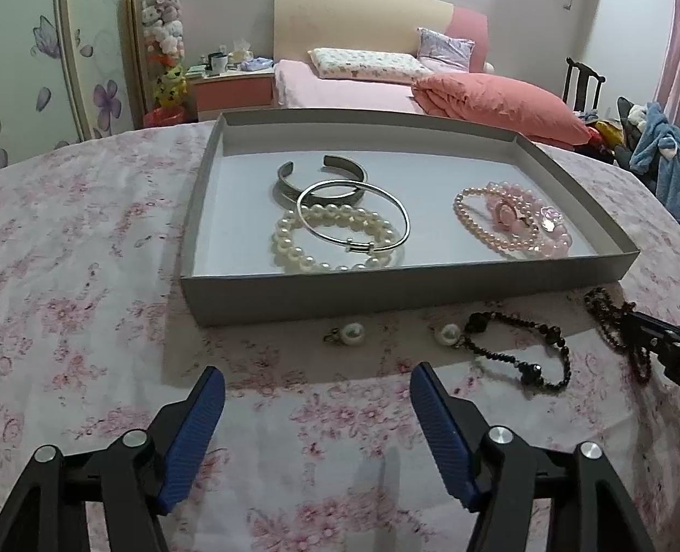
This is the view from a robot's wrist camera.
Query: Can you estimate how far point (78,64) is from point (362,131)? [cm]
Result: They're about 145.3 cm apart.
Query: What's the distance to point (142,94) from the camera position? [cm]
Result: I'd say 161.9 cm.
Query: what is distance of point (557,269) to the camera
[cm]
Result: Somewhere near 17.3 cm.
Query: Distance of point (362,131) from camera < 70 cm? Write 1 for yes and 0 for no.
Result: 1
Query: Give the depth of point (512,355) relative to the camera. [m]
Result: That's 0.159 m.
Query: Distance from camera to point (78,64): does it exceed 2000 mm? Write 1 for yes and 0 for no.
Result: 0
